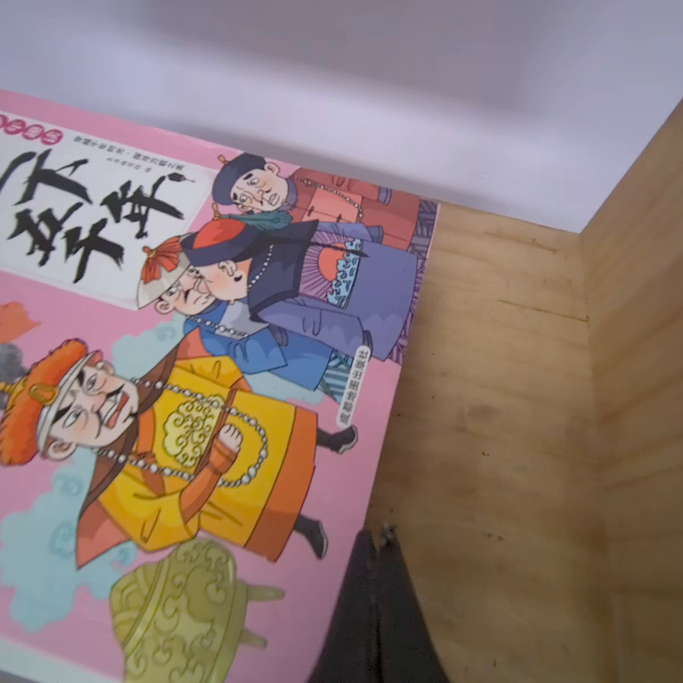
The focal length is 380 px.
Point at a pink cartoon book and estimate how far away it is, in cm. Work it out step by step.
Position in the image: (126, 307)
Endpoints: (28, 643), (156, 130)
Size in the image = sqrt((156 - 28)^2 + (643 - 130)^2) = 529 px
Real size ≈ 18.1 cm
Depth = focal length * real size / size in the image = 380 * 18.1 / 529 = 13.0 cm
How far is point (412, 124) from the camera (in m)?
0.344
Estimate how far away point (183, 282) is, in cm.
14.4
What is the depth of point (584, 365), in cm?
17.0
